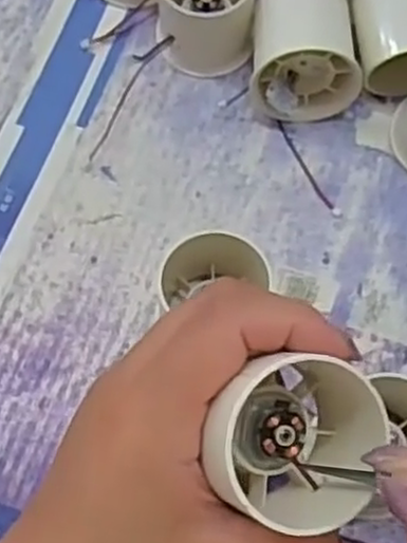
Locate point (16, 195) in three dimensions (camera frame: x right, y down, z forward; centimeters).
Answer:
(-9.9, -4.0, 42.1)

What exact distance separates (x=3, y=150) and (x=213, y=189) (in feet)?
0.383

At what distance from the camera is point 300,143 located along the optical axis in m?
0.434

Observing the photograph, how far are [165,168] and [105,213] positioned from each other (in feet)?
0.136

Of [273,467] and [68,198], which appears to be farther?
[68,198]

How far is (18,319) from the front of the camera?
0.391 m

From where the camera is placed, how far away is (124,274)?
40.2 cm

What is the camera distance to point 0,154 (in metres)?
0.434

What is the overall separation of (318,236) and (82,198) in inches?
4.97

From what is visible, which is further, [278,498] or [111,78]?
[111,78]

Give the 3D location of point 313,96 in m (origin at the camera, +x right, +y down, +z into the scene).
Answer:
(0.059, -0.094, 0.431)

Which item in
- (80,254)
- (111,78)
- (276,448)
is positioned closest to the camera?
(276,448)

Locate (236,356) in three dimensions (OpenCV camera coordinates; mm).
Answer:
(9, 24, 222)

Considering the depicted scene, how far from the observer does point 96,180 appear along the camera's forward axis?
425mm

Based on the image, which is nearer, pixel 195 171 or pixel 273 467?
pixel 273 467

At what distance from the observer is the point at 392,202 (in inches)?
16.43

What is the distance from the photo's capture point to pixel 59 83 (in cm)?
44.9

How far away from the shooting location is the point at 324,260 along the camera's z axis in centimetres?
40.4

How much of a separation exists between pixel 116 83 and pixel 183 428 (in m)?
0.274

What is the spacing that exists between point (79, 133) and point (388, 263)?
0.180m

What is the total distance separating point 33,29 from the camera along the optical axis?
466 millimetres

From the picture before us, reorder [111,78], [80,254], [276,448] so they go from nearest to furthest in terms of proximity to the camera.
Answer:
[276,448]
[80,254]
[111,78]
